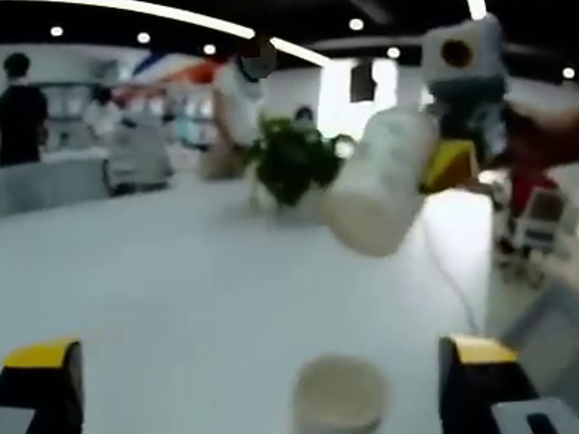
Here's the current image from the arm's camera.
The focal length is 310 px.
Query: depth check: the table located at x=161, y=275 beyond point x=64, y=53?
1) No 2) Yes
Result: 1
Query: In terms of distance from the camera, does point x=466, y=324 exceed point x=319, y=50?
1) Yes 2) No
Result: 2
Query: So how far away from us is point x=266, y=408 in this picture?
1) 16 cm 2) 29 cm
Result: 2
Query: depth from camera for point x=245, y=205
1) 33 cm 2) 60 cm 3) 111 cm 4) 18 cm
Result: 3
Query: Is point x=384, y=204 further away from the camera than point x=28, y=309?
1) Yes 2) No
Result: 2
